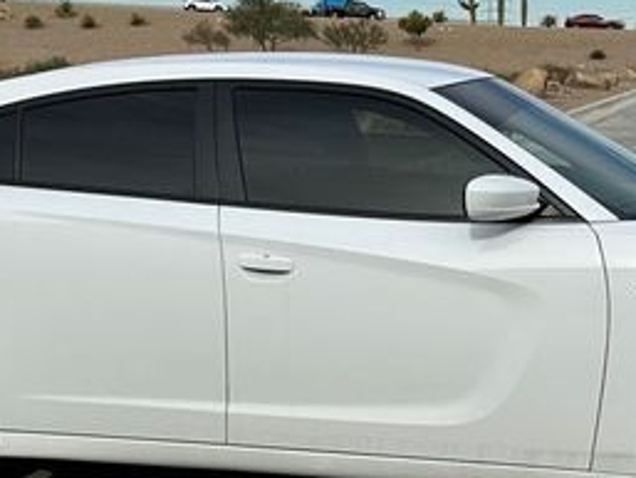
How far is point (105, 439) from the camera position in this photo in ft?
16.8

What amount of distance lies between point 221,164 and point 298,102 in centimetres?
34

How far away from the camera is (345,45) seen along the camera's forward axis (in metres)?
61.9

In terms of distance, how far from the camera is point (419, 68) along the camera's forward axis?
17.7 feet

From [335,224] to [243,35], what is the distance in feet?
213

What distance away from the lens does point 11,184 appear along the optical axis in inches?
206

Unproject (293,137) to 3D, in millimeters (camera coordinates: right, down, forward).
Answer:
(-83, -346, 5043)

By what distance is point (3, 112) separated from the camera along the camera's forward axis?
17.5 ft

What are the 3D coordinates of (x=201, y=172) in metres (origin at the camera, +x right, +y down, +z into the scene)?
(-0.40, -0.23, 5.06)

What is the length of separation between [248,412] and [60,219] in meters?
0.93

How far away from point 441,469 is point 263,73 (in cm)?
152

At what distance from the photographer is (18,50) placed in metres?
71.3

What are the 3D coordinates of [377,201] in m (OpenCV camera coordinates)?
(0.20, -0.12, 4.87)

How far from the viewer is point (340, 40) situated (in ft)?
209

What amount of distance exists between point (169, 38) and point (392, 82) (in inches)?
3030

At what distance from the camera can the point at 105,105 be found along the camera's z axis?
5257 mm

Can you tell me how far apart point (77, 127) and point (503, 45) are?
74964 mm

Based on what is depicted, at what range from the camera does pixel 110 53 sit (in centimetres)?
7112
